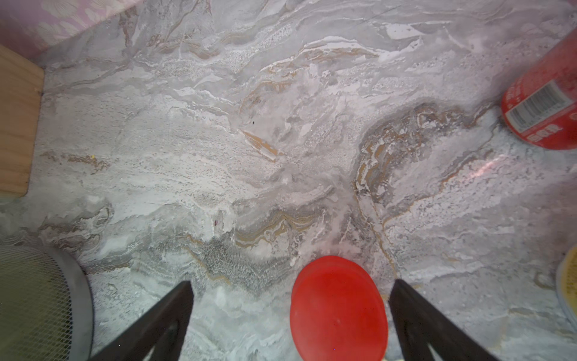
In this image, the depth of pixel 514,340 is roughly 13.8 cm.
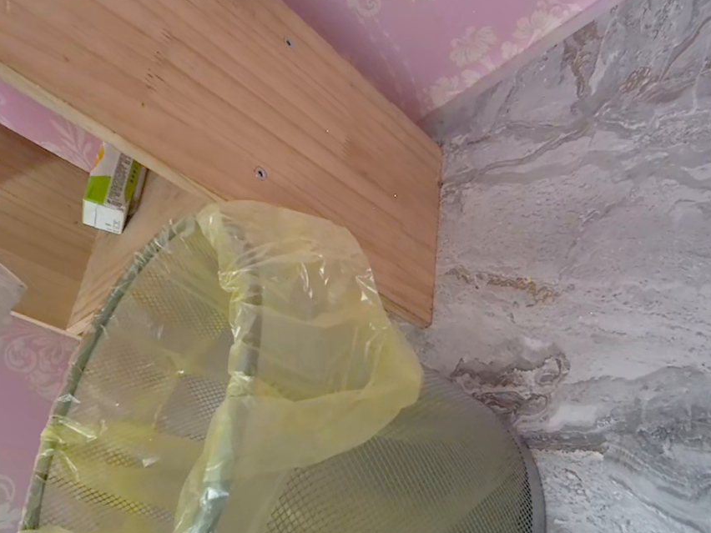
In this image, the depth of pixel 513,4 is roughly 58.3 cm.
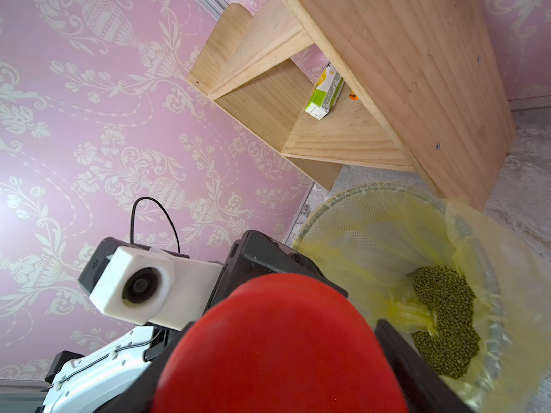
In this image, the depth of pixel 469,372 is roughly 15.4 cm.
